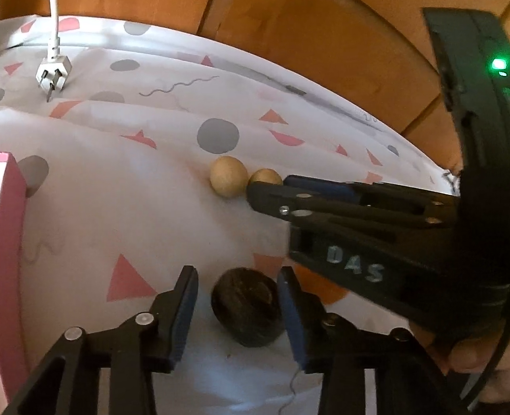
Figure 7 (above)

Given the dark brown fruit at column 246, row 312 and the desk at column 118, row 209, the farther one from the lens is the desk.
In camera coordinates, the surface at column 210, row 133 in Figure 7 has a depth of 169 mm.
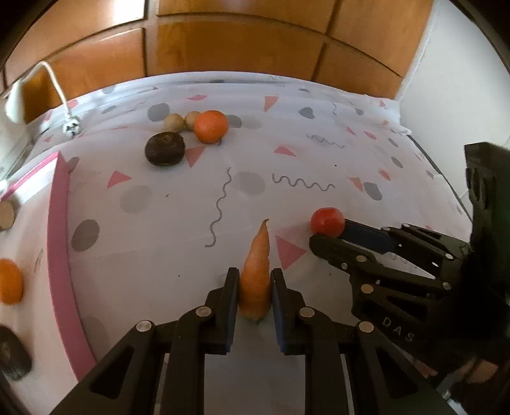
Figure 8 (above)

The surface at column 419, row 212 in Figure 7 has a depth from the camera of 113 mm.
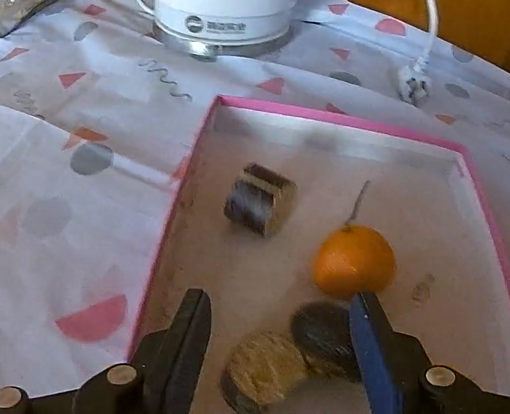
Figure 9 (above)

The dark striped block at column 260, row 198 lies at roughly 204 mm from the camera.
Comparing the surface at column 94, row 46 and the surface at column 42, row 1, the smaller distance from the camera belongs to the surface at column 94, row 46.
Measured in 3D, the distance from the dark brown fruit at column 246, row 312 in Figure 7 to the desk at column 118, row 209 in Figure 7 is 88 mm.
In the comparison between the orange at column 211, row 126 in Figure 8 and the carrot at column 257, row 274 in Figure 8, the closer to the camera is the carrot.
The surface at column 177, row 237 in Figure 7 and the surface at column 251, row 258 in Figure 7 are 47 mm apart.
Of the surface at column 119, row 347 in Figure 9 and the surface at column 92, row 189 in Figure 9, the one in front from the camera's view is the surface at column 119, row 347 in Figure 9.
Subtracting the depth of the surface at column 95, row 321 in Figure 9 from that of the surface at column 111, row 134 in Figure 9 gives 89 mm.
